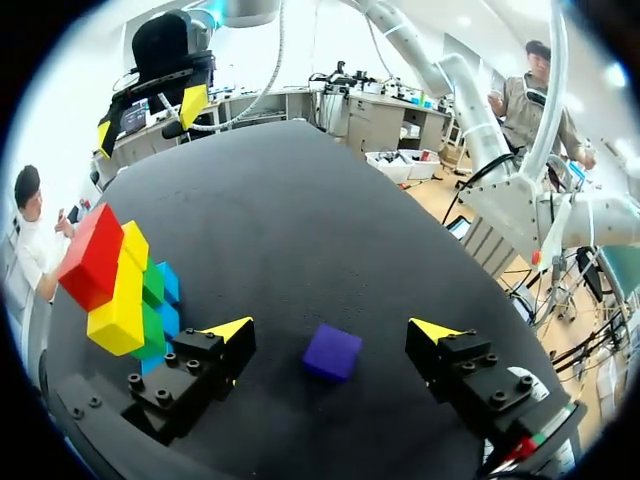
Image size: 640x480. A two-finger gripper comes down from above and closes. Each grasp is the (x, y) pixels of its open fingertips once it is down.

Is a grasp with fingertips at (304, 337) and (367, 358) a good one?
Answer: Yes

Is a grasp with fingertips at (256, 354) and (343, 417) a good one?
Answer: No

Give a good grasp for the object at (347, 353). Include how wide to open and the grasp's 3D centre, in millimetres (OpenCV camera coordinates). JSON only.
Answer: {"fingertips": [[297, 344], [364, 371]], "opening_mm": 54, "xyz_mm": [1, 83, 138]}

